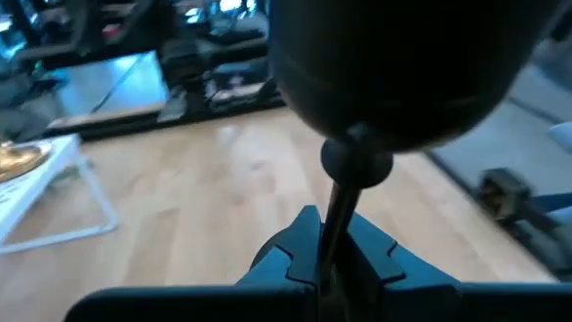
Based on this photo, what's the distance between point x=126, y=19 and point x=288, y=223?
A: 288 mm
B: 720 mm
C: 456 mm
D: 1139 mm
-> A
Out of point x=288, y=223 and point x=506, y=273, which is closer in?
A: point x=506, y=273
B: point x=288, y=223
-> A
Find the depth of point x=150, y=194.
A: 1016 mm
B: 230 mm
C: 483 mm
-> C
